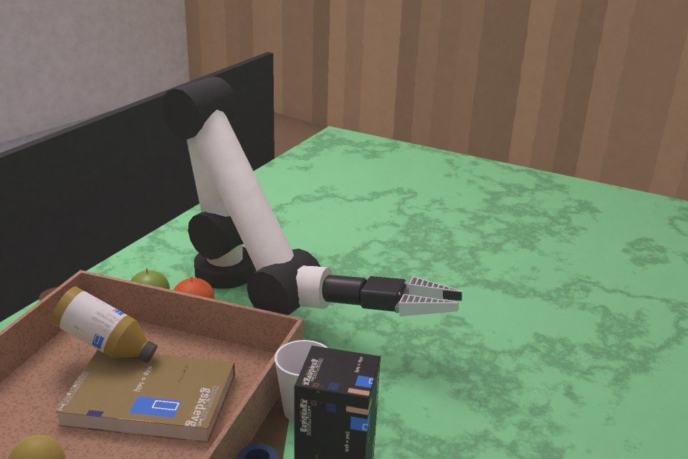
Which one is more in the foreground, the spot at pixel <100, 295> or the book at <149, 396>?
book at <149, 396>

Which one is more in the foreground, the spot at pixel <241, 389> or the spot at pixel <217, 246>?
spot at pixel <241, 389>

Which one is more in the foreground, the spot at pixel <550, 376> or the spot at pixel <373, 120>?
spot at pixel <550, 376>

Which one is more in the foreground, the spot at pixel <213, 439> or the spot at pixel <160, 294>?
spot at pixel <213, 439>

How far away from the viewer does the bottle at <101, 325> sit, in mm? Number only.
1074

